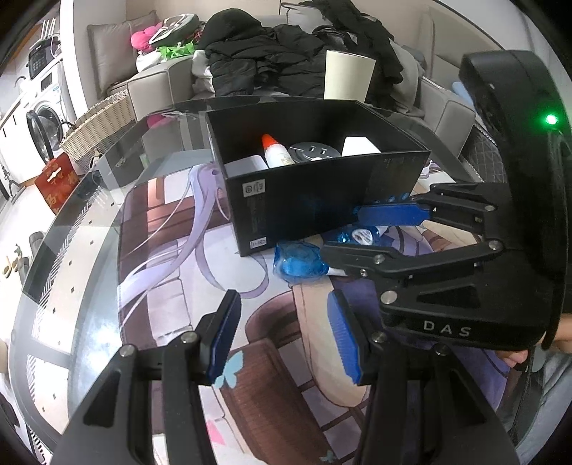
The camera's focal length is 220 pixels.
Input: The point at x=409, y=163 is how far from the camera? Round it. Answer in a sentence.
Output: The point at x=409, y=163 sits 0.15 m from the camera.
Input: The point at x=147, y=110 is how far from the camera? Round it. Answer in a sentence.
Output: The point at x=147, y=110 sits 0.57 m from the camera.
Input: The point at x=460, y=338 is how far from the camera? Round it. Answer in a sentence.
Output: The point at x=460, y=338 sits 0.06 m from the camera.
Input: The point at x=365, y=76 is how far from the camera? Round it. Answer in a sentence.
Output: The point at x=365, y=76 sits 0.27 m from the camera.
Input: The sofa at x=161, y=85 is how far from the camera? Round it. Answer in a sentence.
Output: The sofa at x=161, y=85 sits 0.51 m from the camera.
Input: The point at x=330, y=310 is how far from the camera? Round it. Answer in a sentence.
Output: The point at x=330, y=310 sits 0.11 m from the camera.
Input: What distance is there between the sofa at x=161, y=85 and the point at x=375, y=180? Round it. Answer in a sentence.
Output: A straight line from the sofa at x=161, y=85 to the point at x=375, y=180 would be 0.75 m long.
